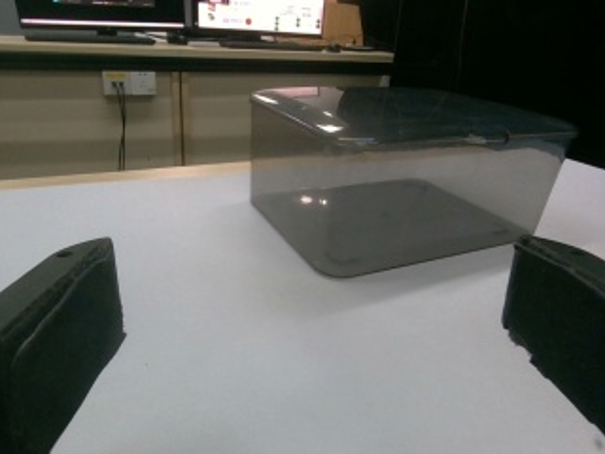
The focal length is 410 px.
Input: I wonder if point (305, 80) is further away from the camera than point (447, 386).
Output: Yes
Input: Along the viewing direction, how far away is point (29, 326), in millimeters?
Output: 58
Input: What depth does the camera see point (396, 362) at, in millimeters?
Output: 228
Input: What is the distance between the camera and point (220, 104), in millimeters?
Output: 1554
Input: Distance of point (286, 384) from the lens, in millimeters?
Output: 205
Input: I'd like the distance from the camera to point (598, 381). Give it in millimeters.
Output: 75
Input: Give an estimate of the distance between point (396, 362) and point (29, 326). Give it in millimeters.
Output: 201
